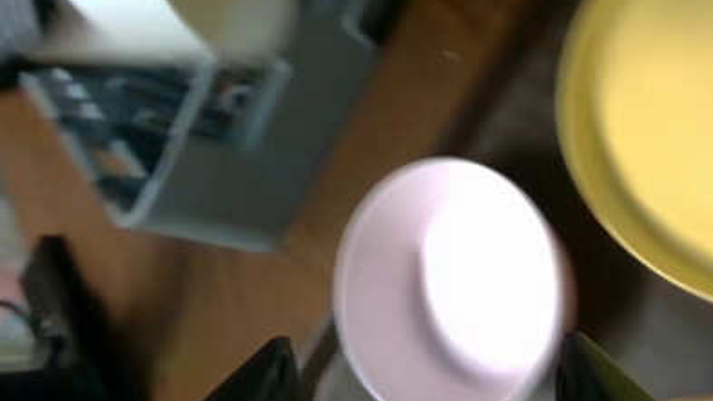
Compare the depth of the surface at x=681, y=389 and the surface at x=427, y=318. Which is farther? The surface at x=427, y=318.
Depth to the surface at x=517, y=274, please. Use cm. ~28.1 centimeters.
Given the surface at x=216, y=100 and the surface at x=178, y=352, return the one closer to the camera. The surface at x=216, y=100.
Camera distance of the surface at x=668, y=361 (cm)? ~23.8 centimeters.
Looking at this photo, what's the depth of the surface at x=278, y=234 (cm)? ~41.3 centimeters.
